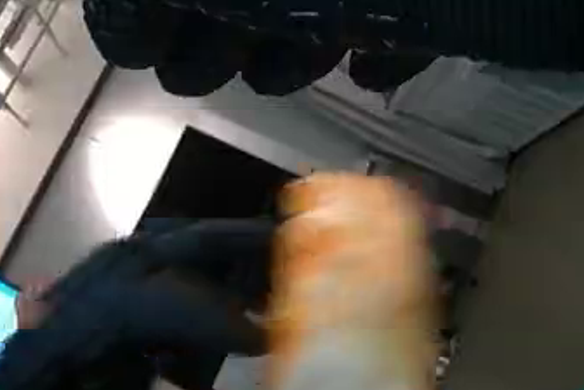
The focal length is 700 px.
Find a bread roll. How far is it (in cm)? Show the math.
Pixel: (351, 305)
Opposite edges: (272, 313), (437, 324)
Size in the image = sqrt((437 - 272)**2 + (324 - 313)**2) = 165 px
Real size ~ 4.2 cm
Distance = focal length * real size / size in the image = 700 * 4.2 / 165 = 17.8 cm
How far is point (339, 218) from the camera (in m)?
0.19
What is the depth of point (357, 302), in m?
0.17
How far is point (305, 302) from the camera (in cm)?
17.8
